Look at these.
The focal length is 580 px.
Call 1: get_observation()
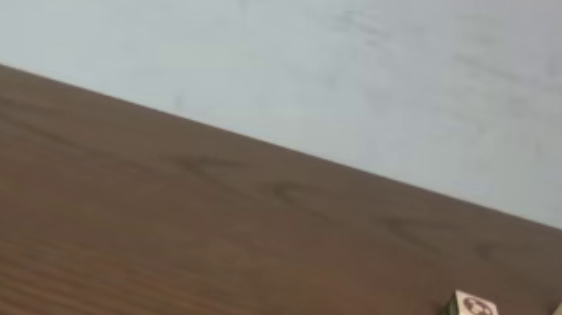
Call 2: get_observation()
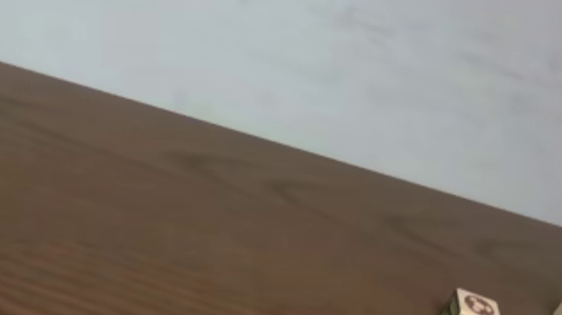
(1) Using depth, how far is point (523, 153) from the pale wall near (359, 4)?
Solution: Close to 22.9 cm.
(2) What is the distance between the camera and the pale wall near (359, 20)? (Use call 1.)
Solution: Its depth is about 56.4 cm.
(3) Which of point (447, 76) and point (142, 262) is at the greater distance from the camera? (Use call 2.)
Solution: My answer is point (447, 76).
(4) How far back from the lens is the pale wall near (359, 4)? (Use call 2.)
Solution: 55.8 cm or so.
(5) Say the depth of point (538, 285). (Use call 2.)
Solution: Point (538, 285) sits about 52.4 cm away.
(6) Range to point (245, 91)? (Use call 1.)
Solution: About 59.0 cm.
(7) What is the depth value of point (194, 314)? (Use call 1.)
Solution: 35.3 cm or so.
